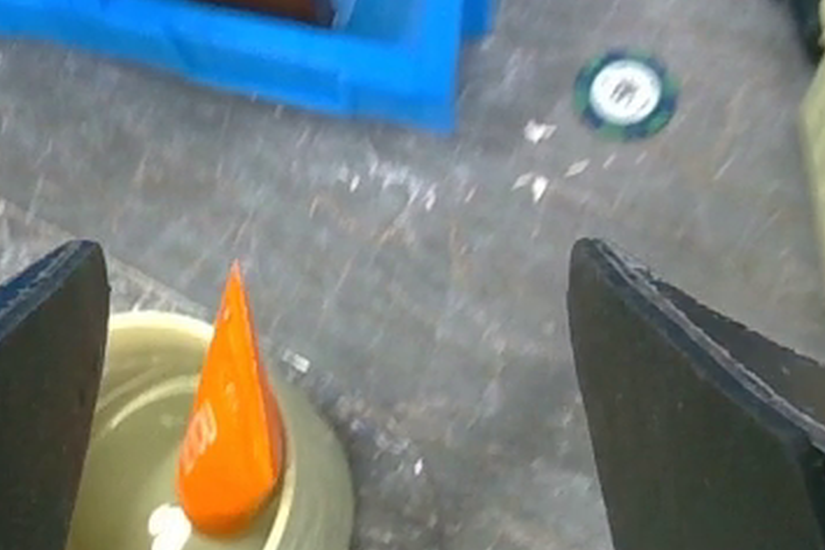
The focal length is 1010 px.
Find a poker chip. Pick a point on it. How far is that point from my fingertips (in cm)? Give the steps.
Where the fingertips would meet: pixel (336, 259), depth ≈ 15.0 cm
Poker chip: pixel (623, 94), depth ≈ 40.4 cm
Forward = object depth - fingertip depth = 40.4 - 15.0 = 25.4 cm
Right of the fingertips ≈ 11.3 cm
Down from the fingertips ≈ -3.7 cm
Distance = √(forward² + right² + down²) = √(25.4² + 11.3² + (-3.7)²) = 28.0 cm
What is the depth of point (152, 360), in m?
0.31
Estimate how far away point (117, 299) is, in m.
0.39
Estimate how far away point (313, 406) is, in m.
0.33
